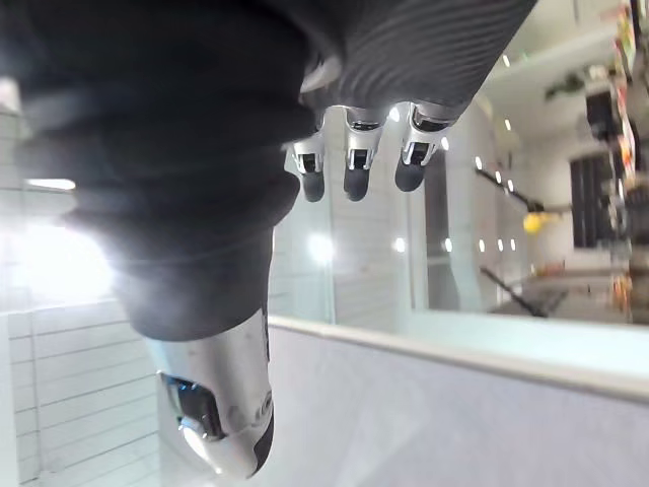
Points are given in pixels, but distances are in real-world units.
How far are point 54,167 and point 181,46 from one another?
25mm

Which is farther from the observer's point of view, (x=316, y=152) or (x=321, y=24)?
(x=316, y=152)

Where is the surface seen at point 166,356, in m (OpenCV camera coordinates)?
(-0.028, 0.019, 0.059)

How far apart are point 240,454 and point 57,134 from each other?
71 millimetres

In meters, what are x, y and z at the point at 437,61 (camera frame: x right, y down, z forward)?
(0.032, -0.051, 0.081)

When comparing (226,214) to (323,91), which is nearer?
(226,214)

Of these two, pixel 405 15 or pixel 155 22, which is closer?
pixel 155 22

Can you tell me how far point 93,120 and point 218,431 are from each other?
0.062m

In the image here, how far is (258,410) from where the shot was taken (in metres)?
0.070

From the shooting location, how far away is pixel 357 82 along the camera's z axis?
0.081 metres

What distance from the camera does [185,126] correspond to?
0.145 ft

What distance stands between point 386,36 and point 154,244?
68mm

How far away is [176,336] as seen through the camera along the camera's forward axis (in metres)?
0.056

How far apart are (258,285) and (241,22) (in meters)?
0.044

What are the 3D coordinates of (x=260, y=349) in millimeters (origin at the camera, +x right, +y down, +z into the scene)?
(-12, 20, 67)

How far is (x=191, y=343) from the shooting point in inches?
2.23

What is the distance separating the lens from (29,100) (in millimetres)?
40

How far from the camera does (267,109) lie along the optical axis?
5.3 cm

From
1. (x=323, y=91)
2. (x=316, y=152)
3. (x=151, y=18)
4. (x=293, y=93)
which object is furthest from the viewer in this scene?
(x=316, y=152)

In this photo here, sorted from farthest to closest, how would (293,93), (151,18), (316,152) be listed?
(316,152), (293,93), (151,18)

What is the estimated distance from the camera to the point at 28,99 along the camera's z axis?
4.0 centimetres

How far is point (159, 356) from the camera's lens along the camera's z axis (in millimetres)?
60
